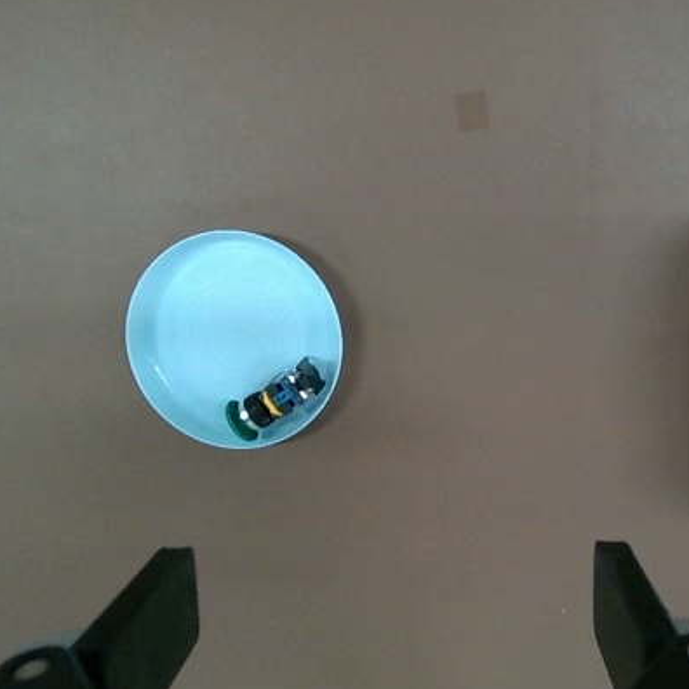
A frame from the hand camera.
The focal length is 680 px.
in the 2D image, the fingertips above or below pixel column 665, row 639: above
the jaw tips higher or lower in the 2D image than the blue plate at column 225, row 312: lower
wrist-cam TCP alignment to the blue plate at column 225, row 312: left by 174 millimeters; up by 19 millimeters
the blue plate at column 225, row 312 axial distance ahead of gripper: 408 millimeters
